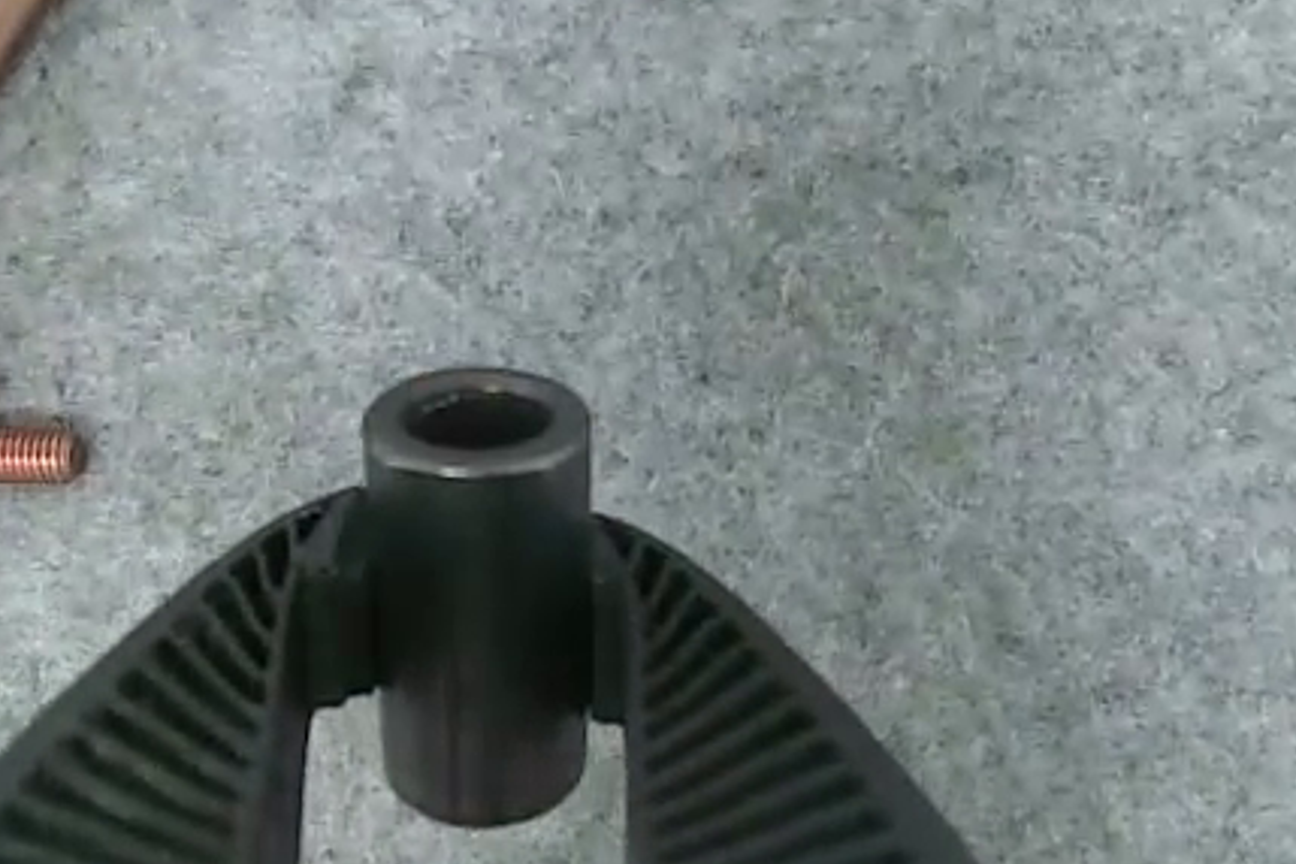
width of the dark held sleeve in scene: 2.6 cm
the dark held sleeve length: 4.2 cm
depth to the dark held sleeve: 11.9 cm
